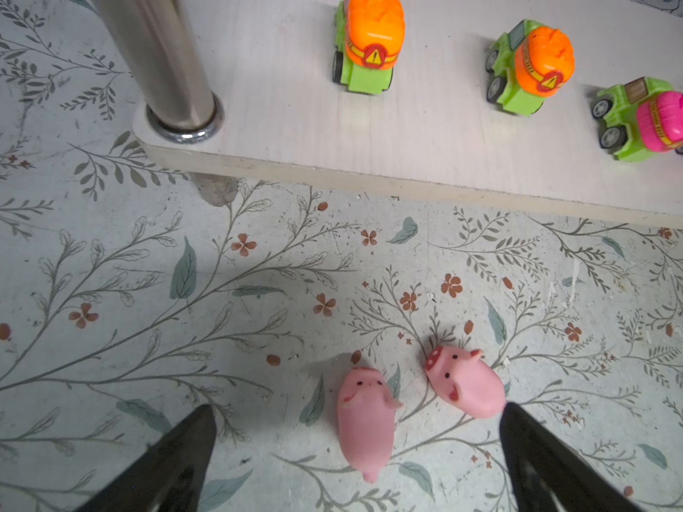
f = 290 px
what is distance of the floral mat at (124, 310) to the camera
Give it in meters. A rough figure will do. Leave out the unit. 0.16
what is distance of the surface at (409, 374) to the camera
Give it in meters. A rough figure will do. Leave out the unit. 0.18
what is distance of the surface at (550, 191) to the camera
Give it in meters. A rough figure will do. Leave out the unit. 0.16
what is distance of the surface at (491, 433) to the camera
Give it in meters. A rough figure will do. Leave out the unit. 0.18
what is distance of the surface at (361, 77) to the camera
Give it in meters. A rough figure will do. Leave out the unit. 0.14
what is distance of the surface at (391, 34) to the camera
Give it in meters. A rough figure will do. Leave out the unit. 0.12
